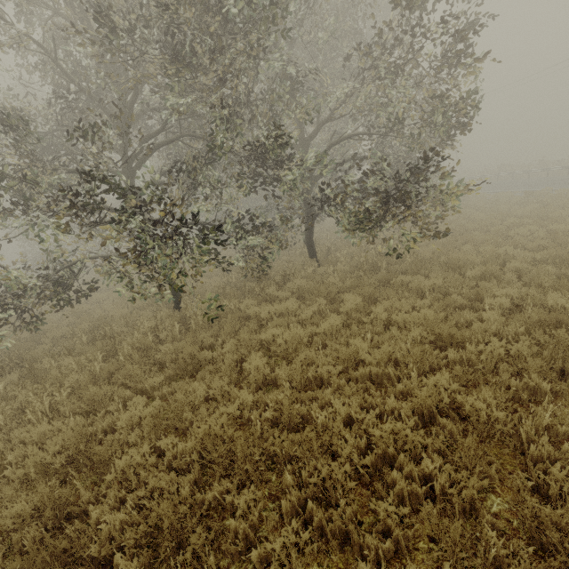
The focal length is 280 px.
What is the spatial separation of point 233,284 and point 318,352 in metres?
6.91

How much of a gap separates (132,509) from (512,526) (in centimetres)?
440

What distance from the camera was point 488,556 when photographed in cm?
261

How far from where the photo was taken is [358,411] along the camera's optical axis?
433cm

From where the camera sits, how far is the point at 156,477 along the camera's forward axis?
3.66 m

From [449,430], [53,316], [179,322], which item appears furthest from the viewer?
[53,316]

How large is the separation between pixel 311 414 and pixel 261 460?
1056mm

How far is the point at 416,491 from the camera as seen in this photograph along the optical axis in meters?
3.20

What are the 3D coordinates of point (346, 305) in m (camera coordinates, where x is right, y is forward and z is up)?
(1.59, 7.32, -0.54)

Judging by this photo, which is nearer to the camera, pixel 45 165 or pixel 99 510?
pixel 99 510

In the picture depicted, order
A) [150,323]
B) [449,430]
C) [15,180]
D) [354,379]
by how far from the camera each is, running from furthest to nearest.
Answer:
1. [150,323]
2. [15,180]
3. [354,379]
4. [449,430]

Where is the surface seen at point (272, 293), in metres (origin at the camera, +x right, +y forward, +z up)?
(-0.42, 9.98, -0.33)

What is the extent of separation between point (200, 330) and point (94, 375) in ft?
9.00

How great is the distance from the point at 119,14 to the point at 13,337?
11516 mm

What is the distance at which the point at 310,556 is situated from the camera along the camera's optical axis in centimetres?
295

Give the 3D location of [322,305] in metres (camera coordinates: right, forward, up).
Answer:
(1.10, 8.29, -0.61)

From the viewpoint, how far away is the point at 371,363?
5.91m

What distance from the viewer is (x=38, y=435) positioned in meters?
5.01

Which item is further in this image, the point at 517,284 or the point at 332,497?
the point at 517,284

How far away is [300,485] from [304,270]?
8075mm

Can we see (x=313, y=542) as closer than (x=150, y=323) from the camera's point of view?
Yes

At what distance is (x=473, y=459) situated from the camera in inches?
127

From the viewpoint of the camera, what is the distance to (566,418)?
3.79m
